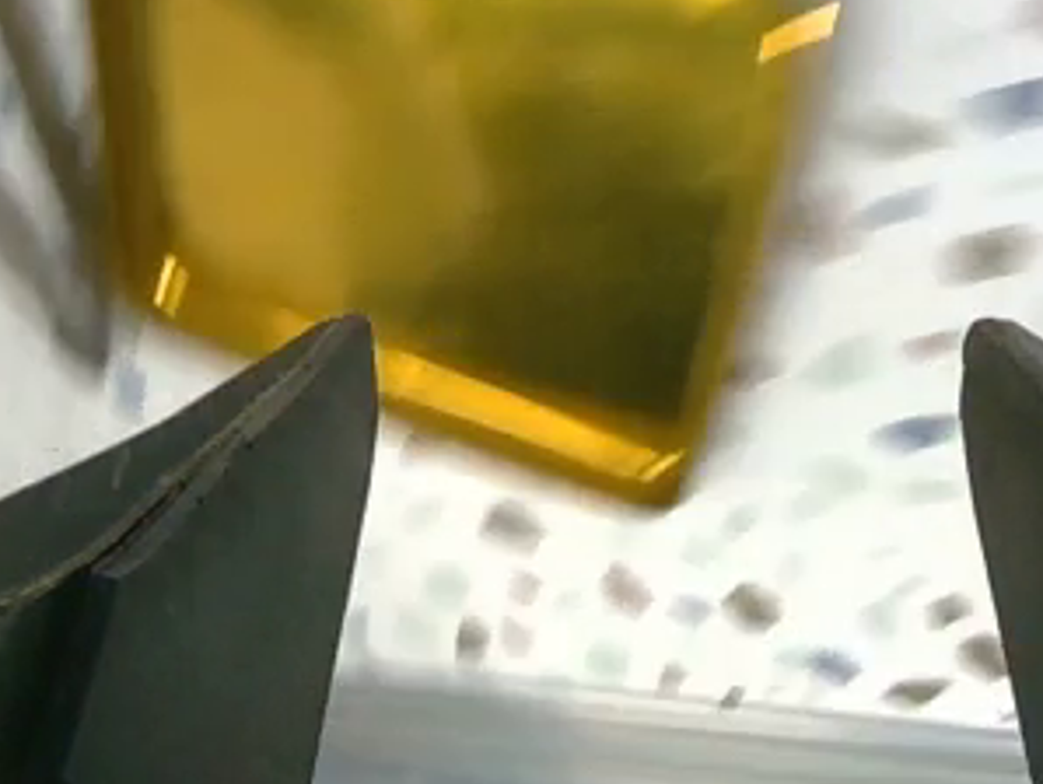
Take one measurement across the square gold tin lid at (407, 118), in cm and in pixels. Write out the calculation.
Real span ≈ 17.7 cm
Edges: (91, 13), (762, 237)
Apparent span = √((762 − 91)² + (237 − 13)²) = 707 px
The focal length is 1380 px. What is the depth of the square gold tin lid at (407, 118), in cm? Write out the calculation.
Depth = focal length × real span / apparent span = 1380 × 17.7 / 707 = 34.5 cm
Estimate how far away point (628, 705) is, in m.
0.459
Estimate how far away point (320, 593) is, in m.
0.127
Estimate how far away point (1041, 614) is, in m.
0.119
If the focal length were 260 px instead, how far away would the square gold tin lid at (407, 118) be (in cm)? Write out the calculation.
Depth = focal length × real span / apparent span = 260 × 17.7 / 707 = 6.5 cm
